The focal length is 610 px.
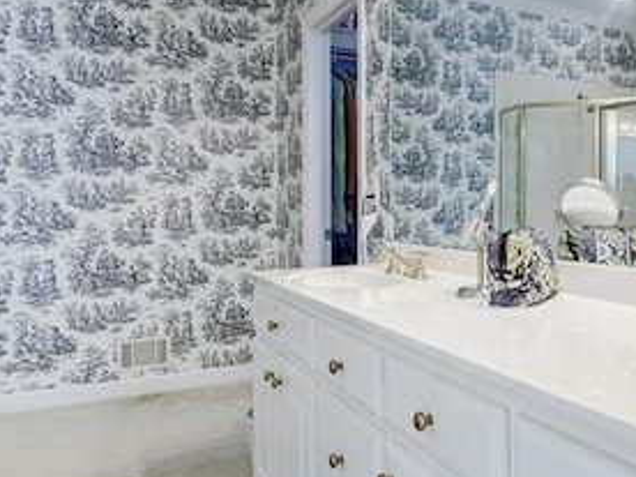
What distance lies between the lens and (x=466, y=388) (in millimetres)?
871

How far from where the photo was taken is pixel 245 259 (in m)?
3.88

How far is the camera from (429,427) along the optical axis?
97cm

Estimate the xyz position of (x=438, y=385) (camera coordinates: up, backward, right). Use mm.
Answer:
(-231, -946, 195)

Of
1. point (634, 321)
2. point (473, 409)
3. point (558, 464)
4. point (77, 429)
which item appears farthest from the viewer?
point (77, 429)

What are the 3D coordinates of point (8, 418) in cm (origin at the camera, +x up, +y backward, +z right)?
(-88, -343, -147)

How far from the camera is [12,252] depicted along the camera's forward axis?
3.51 m

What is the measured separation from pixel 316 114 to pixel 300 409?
1.99m

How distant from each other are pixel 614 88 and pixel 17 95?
3.09 meters

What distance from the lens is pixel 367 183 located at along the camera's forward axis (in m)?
2.60

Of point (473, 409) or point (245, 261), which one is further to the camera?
point (245, 261)

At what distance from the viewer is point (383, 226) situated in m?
2.46

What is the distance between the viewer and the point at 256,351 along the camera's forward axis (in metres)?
2.13

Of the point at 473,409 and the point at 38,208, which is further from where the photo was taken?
the point at 38,208

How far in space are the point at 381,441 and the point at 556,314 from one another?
45cm

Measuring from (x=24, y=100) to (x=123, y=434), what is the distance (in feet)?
5.79

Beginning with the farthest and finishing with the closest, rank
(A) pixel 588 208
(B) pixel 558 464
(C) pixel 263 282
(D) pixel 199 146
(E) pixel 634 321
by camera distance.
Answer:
(D) pixel 199 146
(C) pixel 263 282
(A) pixel 588 208
(E) pixel 634 321
(B) pixel 558 464

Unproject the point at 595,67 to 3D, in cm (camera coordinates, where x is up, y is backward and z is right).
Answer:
(40, -133, 65)

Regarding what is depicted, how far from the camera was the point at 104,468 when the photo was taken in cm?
264

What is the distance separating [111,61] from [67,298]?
4.24 feet

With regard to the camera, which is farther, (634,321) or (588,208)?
(588,208)

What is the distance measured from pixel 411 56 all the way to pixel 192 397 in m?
2.29

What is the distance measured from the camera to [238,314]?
3859mm
